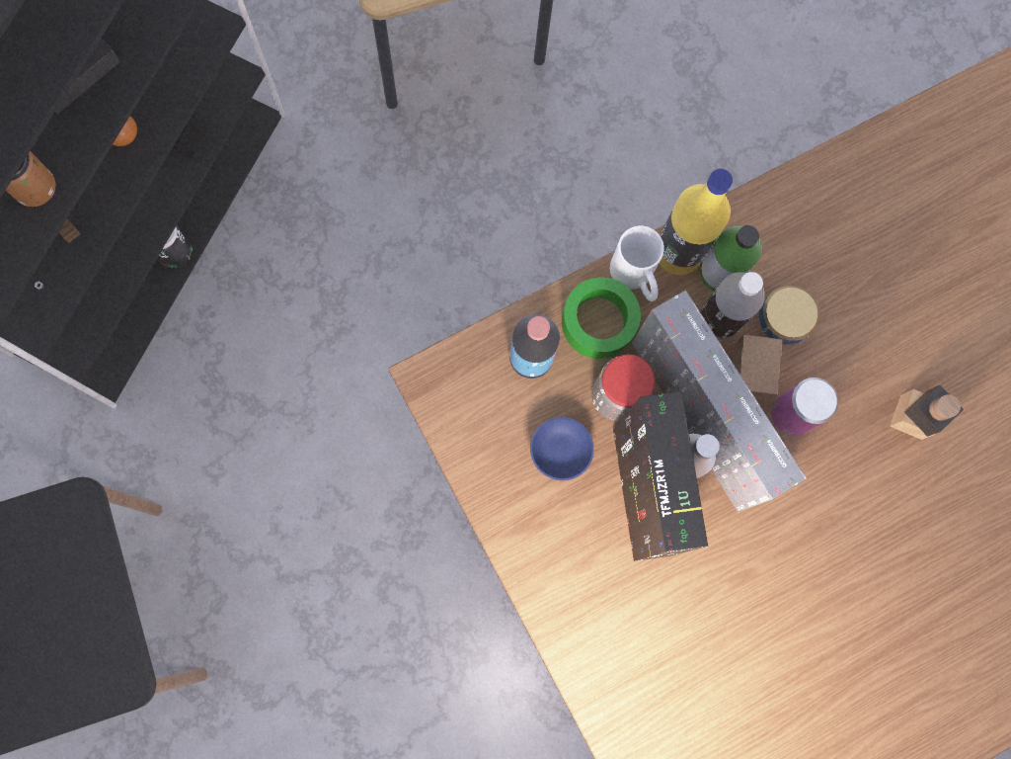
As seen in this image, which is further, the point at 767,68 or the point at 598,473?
the point at 767,68

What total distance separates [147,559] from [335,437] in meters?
0.496

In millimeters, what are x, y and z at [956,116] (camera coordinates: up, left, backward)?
(419, -718, -1825)

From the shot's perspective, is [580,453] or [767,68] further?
[767,68]

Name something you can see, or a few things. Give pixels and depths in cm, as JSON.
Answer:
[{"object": "box", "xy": [758, 365], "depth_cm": 167.1}, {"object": "bottle", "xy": [734, 303], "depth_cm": 159.1}]

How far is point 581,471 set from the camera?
1.670m

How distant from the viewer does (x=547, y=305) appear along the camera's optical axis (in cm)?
174.3

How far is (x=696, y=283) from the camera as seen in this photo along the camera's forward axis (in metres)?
1.758

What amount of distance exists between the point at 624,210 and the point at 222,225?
3.149ft

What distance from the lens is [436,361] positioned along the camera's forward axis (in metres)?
1.721

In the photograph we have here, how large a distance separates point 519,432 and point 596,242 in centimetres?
112.9

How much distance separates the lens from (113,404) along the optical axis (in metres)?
2.603

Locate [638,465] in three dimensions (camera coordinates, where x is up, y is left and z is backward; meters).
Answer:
(-0.115, -0.176, -1.520)

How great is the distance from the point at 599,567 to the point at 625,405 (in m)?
0.251

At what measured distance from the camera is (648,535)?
151.3 cm

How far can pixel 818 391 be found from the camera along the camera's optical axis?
1.605 meters

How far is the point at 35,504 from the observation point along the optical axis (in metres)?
2.125

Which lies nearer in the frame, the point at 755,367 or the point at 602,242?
the point at 755,367
